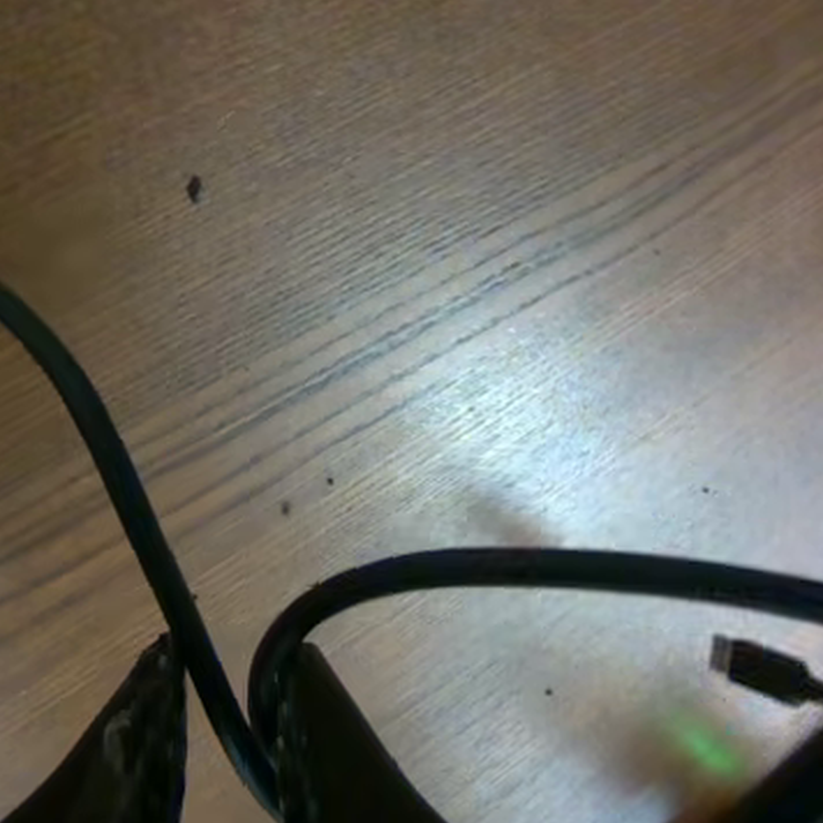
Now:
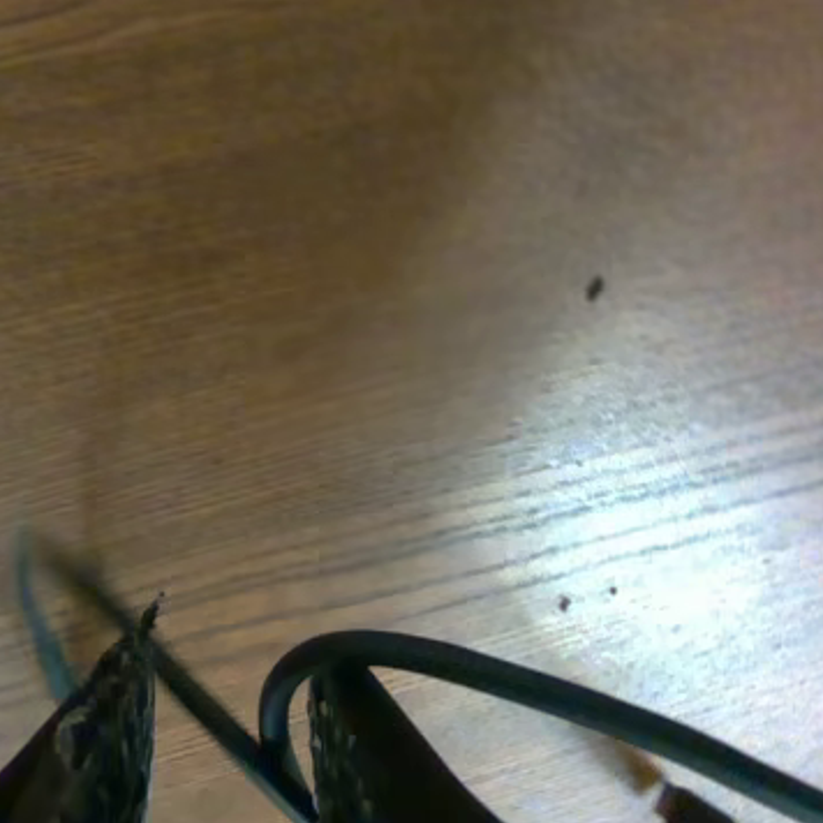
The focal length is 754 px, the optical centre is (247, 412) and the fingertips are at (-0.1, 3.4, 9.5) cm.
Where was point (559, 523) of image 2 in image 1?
[251, 431]
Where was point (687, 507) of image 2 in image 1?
[375, 380]
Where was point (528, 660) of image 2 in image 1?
[271, 572]
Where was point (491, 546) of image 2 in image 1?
[188, 475]
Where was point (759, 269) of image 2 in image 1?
[358, 127]
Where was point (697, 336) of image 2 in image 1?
[320, 209]
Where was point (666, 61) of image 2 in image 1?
out of view
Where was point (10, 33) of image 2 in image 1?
out of view
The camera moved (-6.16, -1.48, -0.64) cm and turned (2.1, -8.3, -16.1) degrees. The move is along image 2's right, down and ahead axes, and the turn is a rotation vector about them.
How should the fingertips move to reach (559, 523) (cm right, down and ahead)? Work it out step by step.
Same point in image 1: (251, 431)
Lens distortion: small
Corrected for the turn = (251, 431) rotated by (-2.1, 8.3, 16.1) degrees = (350, 474)
Parallax in x = 350 - 559 = -209 px
Pixels from centre = 350 - 247 = 103 px
Depth = (focal length × move right - pixels from centre × move ahead) / parallax = (754 × (-6.16) - 103 × (-0.64)) / (-209) = (-4644.64 - (-65.92)) / (-209) = -4578.72 / (-209) = 21.9 cm
Right of the camera = (x - centre x) × depth / focal length = (559 - 247) × 21.9 / 754 = 9.1 cm
Down from the camera = (y - centre y) × depth / focal length = (523 - 412) × 21.9 / 754 = 3.2 cm
From the fingertips = (right, down, depth) - fingertips = (9.1, 3.2, 21.9) - (-0.1, 3.4, 9.5) = (9.2, -0.2, 12.4) cm
Between the fingers? no
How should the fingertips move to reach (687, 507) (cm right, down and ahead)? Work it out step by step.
Same point in image 1: (375, 380)
Lens distortion: small
Corrected for the turn = (375, 380) rotated by (-2.1, 8.3, 16.1) degrees = (490, 460)
Parallax in x = 490 - 687 = -197 px
Pixels from centre = 490 - 247 = 243 px
Depth = (focal length × move right - pixels from centre × move ahead) / parallax = (754 × (-6.16) - 243 × (-0.64)) / (-197) = (-4644.64 - (-155.52)) / (-197) = -4489.12 / (-197) = 22.8 cm
Right of the camera ≈ 13.5 cm
Down from the camera ≈ 2.9 cm
From the fingertips = (right, down, depth) - fingertips = (13.5, 2.9, 22.8) - (-0.1, 3.4, 9.5) = (13.6, -0.5, 13.3) cm
Between the fingers? no
